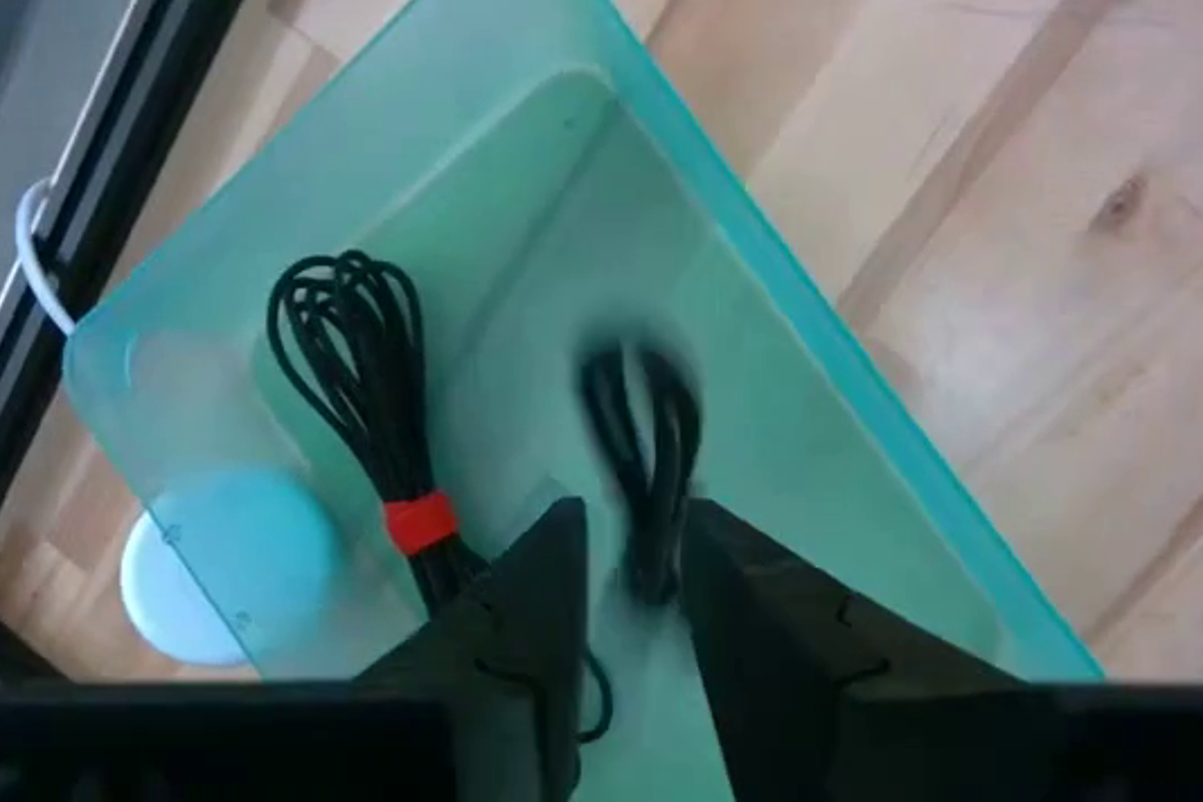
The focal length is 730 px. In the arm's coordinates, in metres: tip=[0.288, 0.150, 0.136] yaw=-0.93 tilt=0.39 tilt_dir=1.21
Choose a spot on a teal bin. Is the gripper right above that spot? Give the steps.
Teal bin: at (902, 442)
Going straight down, the gripper lands at: (694, 449)
Gap right in the picture: about 0.067 m
Gap up in the picture: about 0.004 m
Picture right, in the arm's axes = (cos(yaw), sin(yaw)) = (cos(-0.93), sin(-0.93)) = (0.598, -0.802)
Picture up, in the arm's axes = (-sin(yaw), cos(yaw)) = (0.802, 0.598)
Move = gap right * picture right + gap up * picture up = 0.067 * (0.598, -0.802) + 0.004 * (0.802, 0.598) = (0.043, -0.051) m
Goal = tip + move = (0.288, 0.150) + (0.043, -0.051) = (0.331, 0.099) m
Distance to move = sqrt(0.043^2 + (-0.051)^2) = 0.067 m
Lined up (within 0.02 m)? 0.067 >= 0.02, so no
